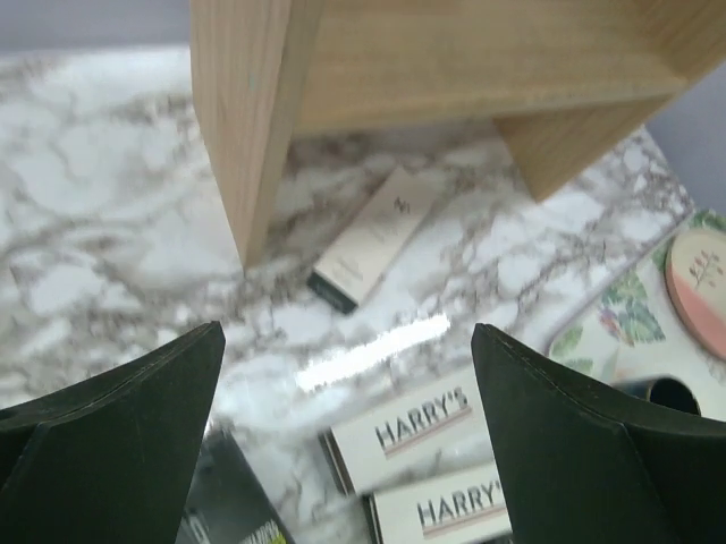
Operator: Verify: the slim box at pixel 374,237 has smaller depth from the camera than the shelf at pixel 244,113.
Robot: no
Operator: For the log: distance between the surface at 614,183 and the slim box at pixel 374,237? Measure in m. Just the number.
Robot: 0.422
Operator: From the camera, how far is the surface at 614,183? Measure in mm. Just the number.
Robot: 650
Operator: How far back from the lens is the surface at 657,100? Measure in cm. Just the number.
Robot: 42.2
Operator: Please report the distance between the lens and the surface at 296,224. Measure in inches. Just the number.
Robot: 18.3
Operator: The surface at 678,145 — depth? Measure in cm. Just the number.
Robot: 73.5
